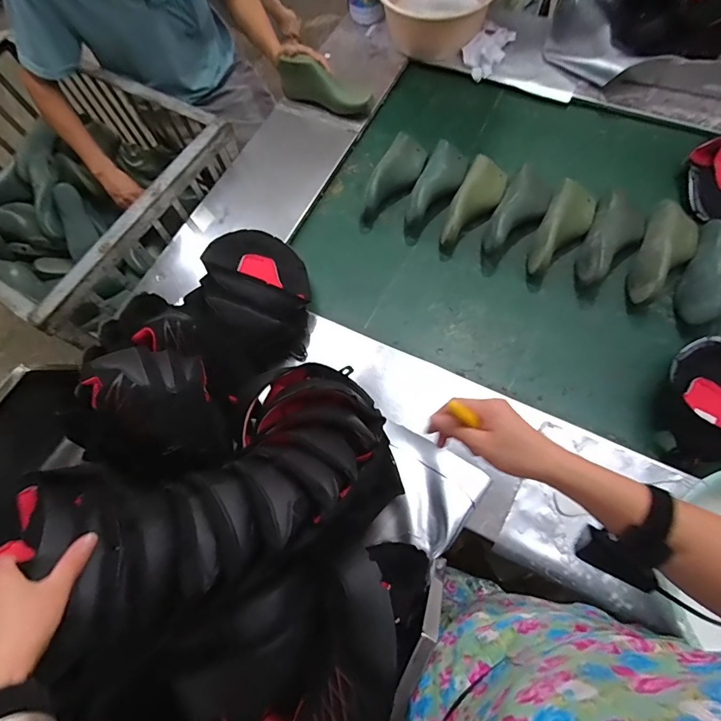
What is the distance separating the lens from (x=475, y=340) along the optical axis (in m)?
0.847

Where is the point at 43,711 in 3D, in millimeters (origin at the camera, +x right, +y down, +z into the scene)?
(-225, 249, 299)

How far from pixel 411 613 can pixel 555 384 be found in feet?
1.622

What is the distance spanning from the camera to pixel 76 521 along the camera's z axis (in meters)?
0.435

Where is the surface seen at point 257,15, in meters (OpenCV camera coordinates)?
(-0.260, -0.876, 1.069)

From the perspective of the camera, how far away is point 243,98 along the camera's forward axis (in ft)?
3.859

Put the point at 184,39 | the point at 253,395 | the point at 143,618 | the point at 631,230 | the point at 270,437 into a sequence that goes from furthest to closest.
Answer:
1. the point at 184,39
2. the point at 631,230
3. the point at 253,395
4. the point at 270,437
5. the point at 143,618

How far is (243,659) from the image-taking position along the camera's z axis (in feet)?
1.404

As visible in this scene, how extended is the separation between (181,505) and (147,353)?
21.7 centimetres

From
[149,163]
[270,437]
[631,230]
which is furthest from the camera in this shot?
[149,163]

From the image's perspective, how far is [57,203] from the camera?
1158mm

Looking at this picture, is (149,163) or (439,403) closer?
(439,403)

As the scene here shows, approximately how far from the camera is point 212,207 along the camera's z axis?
986 millimetres

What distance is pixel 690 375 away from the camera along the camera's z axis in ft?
2.461

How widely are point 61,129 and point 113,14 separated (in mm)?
305

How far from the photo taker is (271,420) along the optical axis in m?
0.616

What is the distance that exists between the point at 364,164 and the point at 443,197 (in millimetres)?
228

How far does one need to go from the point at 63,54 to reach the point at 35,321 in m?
0.673

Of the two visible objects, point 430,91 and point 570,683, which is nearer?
point 570,683

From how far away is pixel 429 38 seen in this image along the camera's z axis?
41.05 inches

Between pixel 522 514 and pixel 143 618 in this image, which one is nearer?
pixel 143 618

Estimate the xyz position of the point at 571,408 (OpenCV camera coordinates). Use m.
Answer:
(0.392, 0.090, 0.784)

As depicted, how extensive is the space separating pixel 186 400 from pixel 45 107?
1004mm
